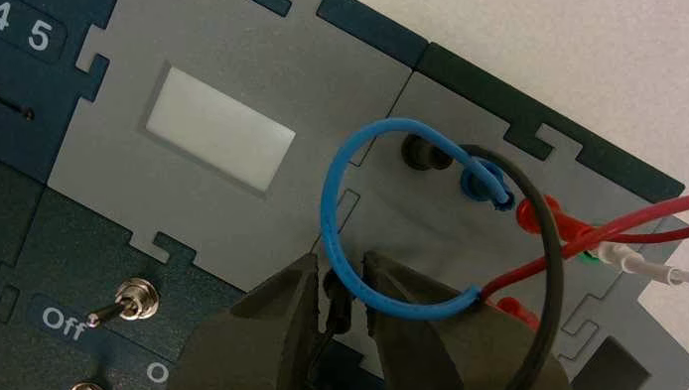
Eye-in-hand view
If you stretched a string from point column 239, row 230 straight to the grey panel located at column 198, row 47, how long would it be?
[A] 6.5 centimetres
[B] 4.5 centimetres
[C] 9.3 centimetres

A

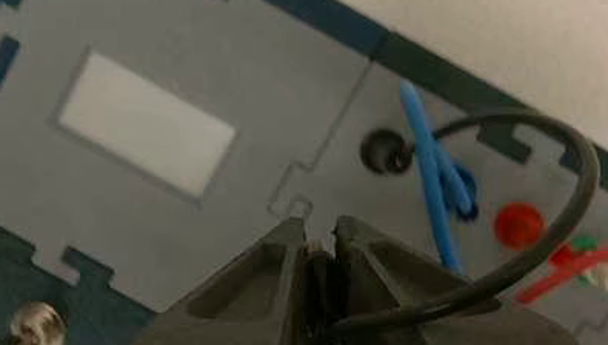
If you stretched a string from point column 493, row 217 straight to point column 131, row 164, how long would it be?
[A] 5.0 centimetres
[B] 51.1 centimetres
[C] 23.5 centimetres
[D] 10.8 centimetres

D

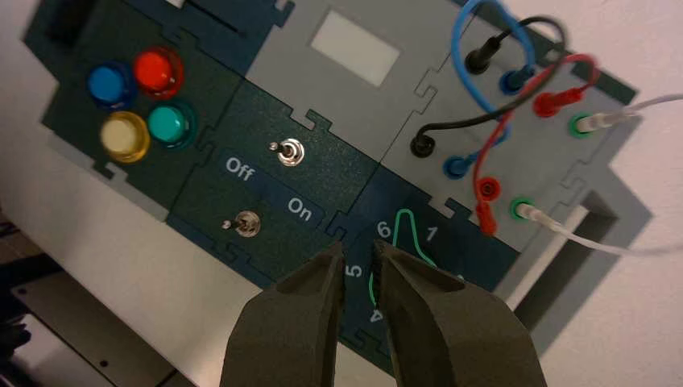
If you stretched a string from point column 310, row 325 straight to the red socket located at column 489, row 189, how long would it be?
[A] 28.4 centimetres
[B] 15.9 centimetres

B

